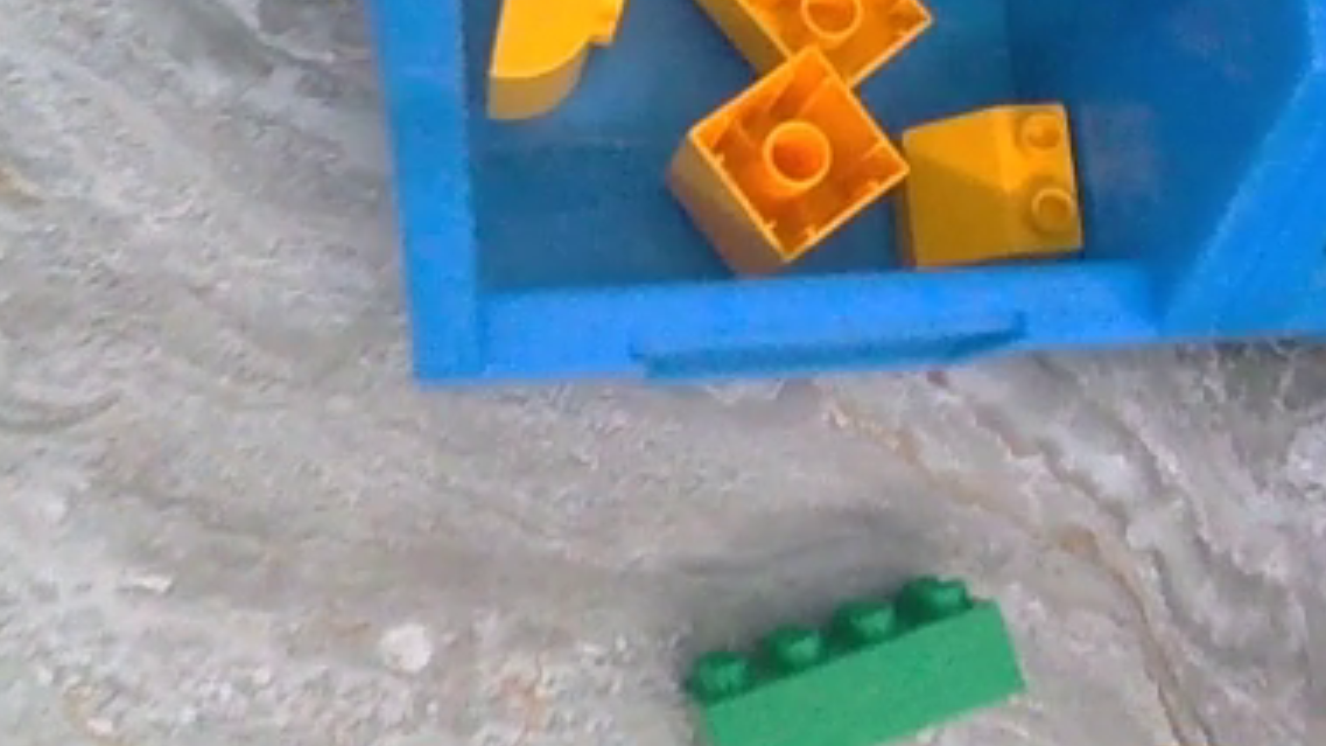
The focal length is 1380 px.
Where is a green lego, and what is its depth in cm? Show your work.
Position in the image: (855, 684)
Edge pixels: (704, 734), (1002, 622)
Apparent size = sqrt((1002 - 704)^2 + (734 - 622)^2) = 318 px
True size ≈ 6.4 cm
Distance from the camera = focal length * true size / apparent size = 1380 * 6.4 / 318 = 27.8 cm
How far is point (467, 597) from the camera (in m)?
0.289
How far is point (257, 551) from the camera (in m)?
0.283
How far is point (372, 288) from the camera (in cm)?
29.5
